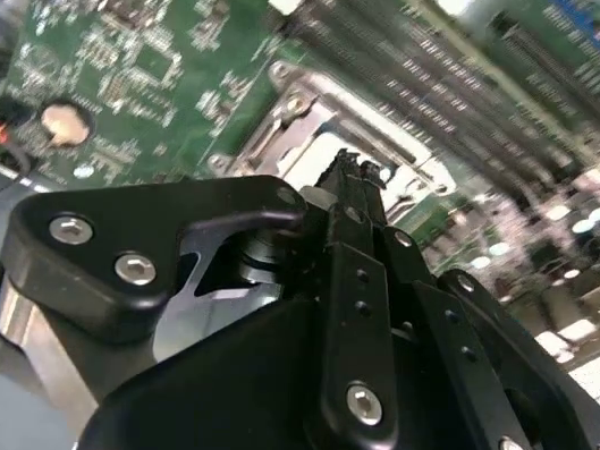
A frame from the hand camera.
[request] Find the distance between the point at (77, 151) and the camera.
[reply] The depth is 8.7 inches.
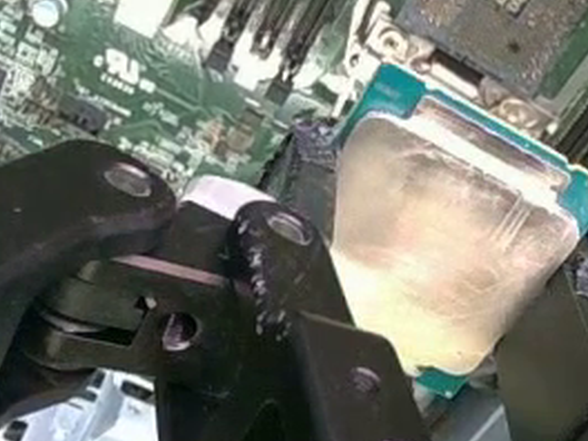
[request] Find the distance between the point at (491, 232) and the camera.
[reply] The depth is 5.6 inches.
